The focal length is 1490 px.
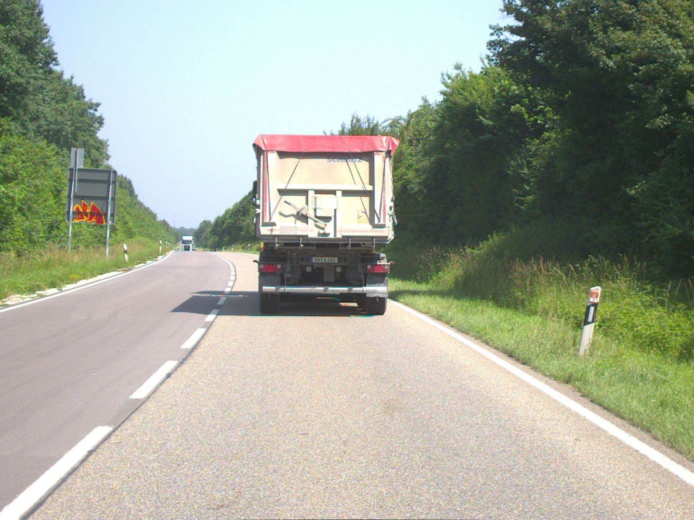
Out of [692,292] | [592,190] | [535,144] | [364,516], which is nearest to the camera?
[364,516]

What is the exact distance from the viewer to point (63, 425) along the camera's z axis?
11.7 meters

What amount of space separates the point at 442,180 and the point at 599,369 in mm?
48205

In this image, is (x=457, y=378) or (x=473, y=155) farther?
(x=473, y=155)

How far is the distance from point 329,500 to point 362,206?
18.4 m

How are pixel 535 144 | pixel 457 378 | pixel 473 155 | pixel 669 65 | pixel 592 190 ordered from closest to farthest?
pixel 457 378 < pixel 669 65 < pixel 592 190 < pixel 535 144 < pixel 473 155

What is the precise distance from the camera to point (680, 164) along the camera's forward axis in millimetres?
29540

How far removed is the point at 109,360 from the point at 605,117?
62.8ft

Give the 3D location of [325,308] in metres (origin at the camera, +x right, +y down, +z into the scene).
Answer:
(-0.42, 0.97, 29.90)

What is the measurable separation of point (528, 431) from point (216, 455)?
8.80 ft

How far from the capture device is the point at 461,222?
204ft

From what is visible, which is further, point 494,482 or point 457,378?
point 457,378

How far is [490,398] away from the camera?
45.9 feet

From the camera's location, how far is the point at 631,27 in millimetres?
31676

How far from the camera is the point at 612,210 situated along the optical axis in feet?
121

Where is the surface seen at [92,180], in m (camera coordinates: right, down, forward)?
(-11.83, -3.65, 69.05)

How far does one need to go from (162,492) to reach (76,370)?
25.2ft

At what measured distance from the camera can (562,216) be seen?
135 ft

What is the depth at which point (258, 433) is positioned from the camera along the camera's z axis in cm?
1136

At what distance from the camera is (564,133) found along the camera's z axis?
4088cm

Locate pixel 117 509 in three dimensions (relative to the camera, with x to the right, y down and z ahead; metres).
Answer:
(-1.26, 1.37, 8.19)

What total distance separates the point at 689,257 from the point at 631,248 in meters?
5.91

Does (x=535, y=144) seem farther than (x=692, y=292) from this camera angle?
Yes
